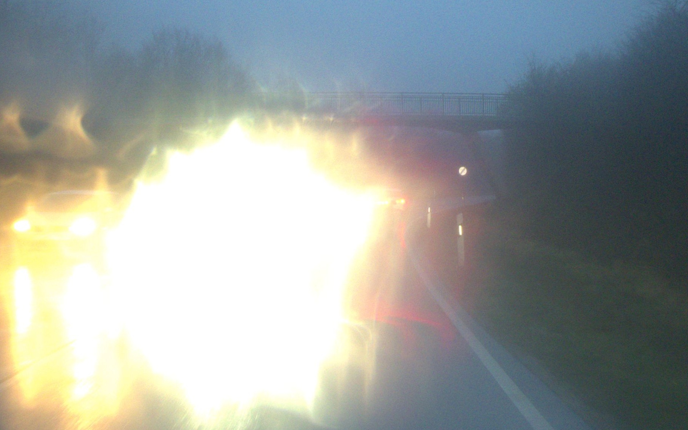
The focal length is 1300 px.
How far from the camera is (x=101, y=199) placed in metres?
27.5

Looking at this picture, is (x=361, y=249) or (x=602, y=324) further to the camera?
(x=361, y=249)

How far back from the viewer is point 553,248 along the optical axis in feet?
105

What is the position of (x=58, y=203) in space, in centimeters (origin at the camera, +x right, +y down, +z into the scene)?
(-603, -24, 2741)

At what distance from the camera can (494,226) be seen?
1022 inches

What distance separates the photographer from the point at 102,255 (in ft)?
90.5

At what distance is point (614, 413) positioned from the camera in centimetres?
924

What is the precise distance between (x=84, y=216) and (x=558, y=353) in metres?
16.8

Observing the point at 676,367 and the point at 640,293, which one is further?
the point at 640,293

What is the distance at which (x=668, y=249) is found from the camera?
91.7 ft

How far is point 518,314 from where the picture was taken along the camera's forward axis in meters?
15.9

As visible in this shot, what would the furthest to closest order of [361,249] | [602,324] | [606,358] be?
1. [361,249]
2. [602,324]
3. [606,358]

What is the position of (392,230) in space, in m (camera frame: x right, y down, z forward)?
(1.40, 0.46, 37.47)

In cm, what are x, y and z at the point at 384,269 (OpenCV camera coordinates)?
(117, 155, 3761)

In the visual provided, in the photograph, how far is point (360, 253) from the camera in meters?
37.6

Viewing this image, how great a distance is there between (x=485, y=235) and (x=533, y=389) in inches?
645

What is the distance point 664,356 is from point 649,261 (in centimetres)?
1811

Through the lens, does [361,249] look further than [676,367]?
Yes

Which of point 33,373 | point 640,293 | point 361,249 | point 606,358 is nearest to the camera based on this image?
point 33,373

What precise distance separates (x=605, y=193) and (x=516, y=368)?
2848 centimetres

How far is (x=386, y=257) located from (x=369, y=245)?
0.60 metres

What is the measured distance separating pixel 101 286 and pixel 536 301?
12.7 meters

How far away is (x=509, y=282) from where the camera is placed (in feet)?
68.5
